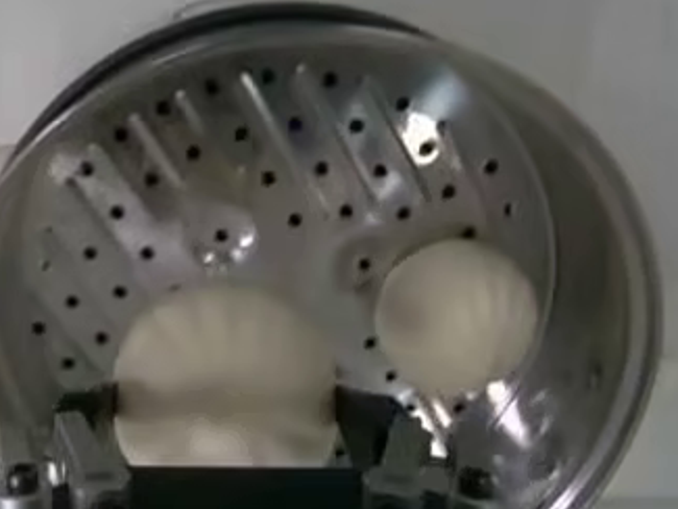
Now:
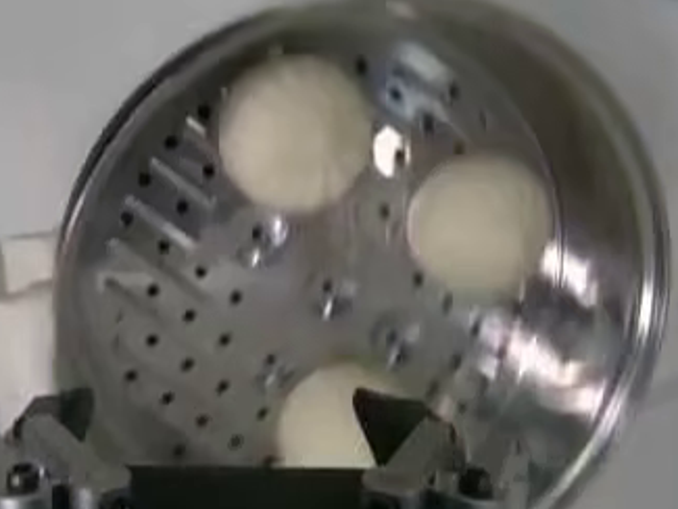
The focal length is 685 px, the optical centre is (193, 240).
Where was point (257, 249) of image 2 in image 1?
[215, 251]
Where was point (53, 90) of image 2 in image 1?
out of view
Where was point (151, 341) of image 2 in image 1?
[70, 303]
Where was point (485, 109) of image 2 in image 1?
[515, 199]
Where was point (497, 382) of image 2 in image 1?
hidden
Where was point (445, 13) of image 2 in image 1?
[517, 99]
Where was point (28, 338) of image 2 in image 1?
out of view
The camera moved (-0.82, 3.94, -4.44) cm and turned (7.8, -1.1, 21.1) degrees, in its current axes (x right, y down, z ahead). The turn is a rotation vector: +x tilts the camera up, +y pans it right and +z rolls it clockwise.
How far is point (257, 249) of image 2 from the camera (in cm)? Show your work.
In image 1: (215, 251)
Lens distortion: small
Without the rotation = (215, 251) rotated by (-7.8, 1.1, -21.1) degrees = (248, 332)
Parallax in y = 332 − 249 = 83 px
Pixels from centre = 332 − 240 = 92 px
Depth = (focal length × move down − pixels from centre × move ahead) ÷ parallax = (685 × 3.94 − 92 × (-4.44)) ÷ 83 = (2698.9 − (-408.48)) ÷ 83 = 3107.38 ÷ 83 = 37.4 cm
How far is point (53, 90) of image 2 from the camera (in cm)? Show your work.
In image 1: out of view, so can't triangulate
Estimated depth ≈ 47.5 cm
